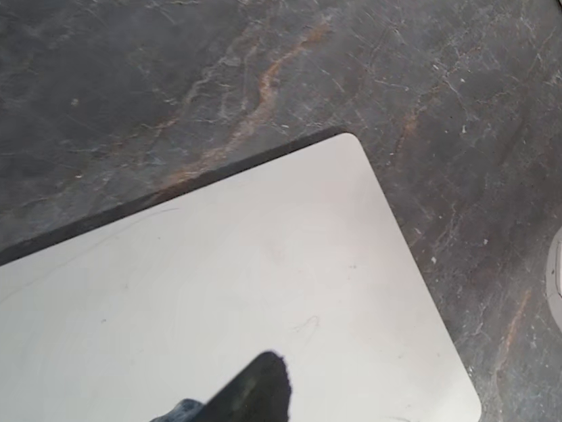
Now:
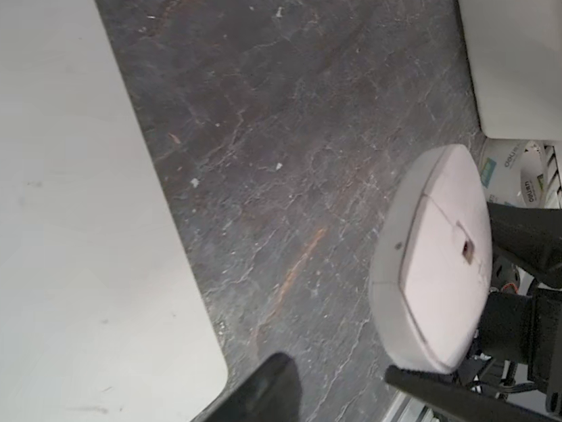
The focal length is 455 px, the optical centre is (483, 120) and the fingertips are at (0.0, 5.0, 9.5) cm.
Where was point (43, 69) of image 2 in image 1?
[347, 197]
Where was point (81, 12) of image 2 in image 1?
[358, 160]
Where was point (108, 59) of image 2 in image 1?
[376, 186]
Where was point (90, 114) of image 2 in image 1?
[372, 222]
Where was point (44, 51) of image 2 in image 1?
[346, 186]
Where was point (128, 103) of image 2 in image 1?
[389, 211]
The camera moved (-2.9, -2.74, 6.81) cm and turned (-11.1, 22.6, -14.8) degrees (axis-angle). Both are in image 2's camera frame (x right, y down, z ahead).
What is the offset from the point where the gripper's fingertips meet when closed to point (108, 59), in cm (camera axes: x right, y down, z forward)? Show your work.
Match in image 1: (376, 186)
Lens distortion: small
Without the rotation = (376, 186) rotated by (11.1, -22.6, 14.8) degrees = (152, 39)
Shift in x = 152 − 108 = 44 px
Pixels from centre = 152 − 483 = -331 px
Depth = (focal length × move right − pixels from centre × move ahead) / shift = (455 × (-2.9) − (-331) × 6.81) / 44 = (-1319.5 − (-2254.11)) / 44 = 934.61 / 44 = 21.2 cm
Right of the camera ≈ -17.5 cm
Down from the camera ≈ -2.6 cm
Offset = (right, down, depth) − fingertips = (-17.5, -2.6, 21.2) − (0.0, 5.0, 9.5) = (-17.5, -7.6, 11.7) cm
Is that point where the fingertips would close? no
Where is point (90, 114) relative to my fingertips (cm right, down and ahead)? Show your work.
Match in image 1: (372, 222)
Lens distortion: small
Without the rotation = (372, 222) rotated by (11.1, -22.6, 14.8) degrees = (139, 80)
Shift in x = 139 − 90 = 49 px
Pixels from centre = 139 − 483 = -344 px
Depth = (focal length × move right − pixels from centre × move ahead) / shift = (455 × (-2.9) − (-344) × 6.81) / 49 = (-1319.5 − (-2342.64)) / 49 = 1023.14 / 49 = 20.9 cm
Right of the camera = (x − centre x) × depth / focal length = (90 − 483) × 20.9 / 455 = -18.1 cm
Down from the camera = (y − centre y) × depth / focal length = (114 − 120) × 20.9 / 455 = -0.3 cm
Offset = (right, down, depth) − fingertips = (-18.1, -0.3, 20.9) − (0.0, 5.0, 9.5) = (-18.1, -5.3, 11.4) cm
Is that point where the fingertips would close? no
